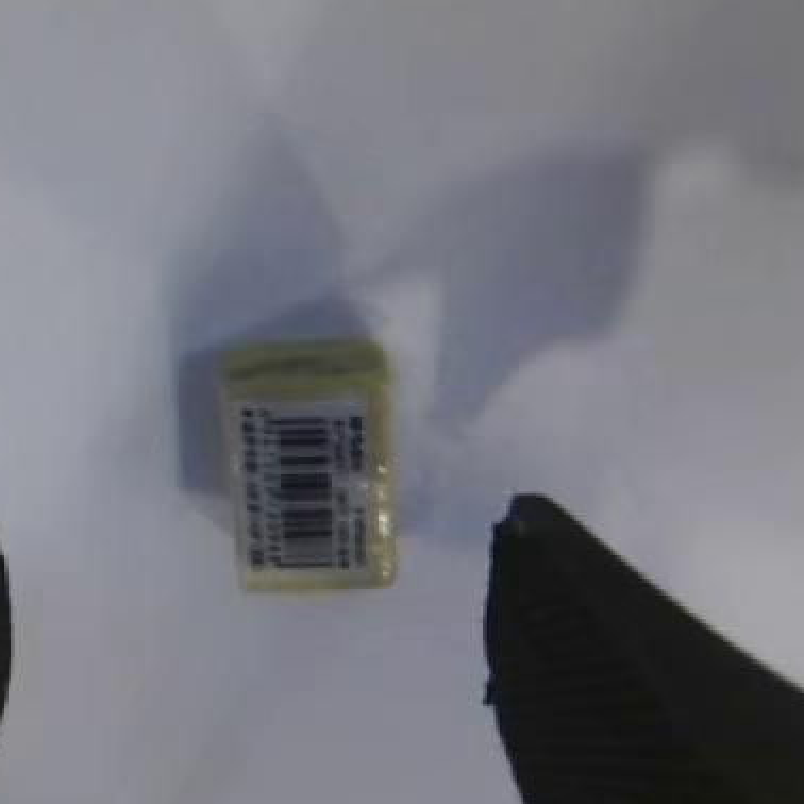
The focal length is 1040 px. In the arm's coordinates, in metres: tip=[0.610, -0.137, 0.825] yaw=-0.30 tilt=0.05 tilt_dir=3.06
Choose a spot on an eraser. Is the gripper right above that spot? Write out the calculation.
Eraser: pixel (307, 462)
Where the gripper would land: (245, 452)
Error right in the image ≈ 0.008 m
Error up in the image ≈ -0.002 m
Image right, in the arm's axes = (cos(yaw), sin(yaw)) = (cos(-0.30), sin(-0.30)) = (0.955, -0.296)
Image up, in the arm's axes = (-sin(yaw), cos(yaw)) = (0.296, 0.955)
Move = error right × image right + error up × image up = 0.008 × (0.955, -0.296) + (-0.002) × (0.296, 0.955) = (0.007, -0.004) m
Goal = tip + move = (0.610, -0.137) + (0.007, -0.004) = (0.617, -0.141) m
Distance to move = √(0.007² + (-0.004)²) = 0.008 m
Lined up (within 0.02 m)? 0.008 < 0.02, so yes
